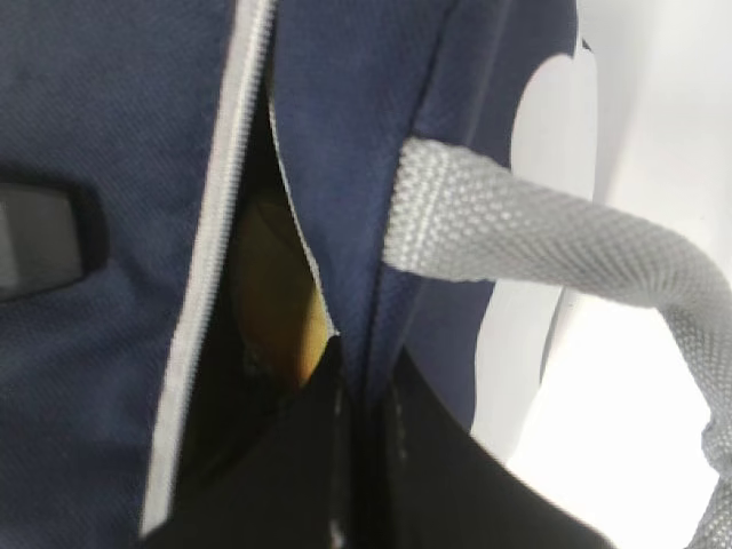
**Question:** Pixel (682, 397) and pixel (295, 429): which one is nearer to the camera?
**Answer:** pixel (295, 429)

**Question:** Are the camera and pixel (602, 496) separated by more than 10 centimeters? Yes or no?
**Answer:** Yes.

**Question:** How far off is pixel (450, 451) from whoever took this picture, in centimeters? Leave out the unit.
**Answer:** 7.5

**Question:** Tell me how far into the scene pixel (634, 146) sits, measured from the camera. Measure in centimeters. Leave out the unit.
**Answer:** 32.4

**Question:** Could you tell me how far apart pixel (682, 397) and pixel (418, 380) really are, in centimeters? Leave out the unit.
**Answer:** 26.3

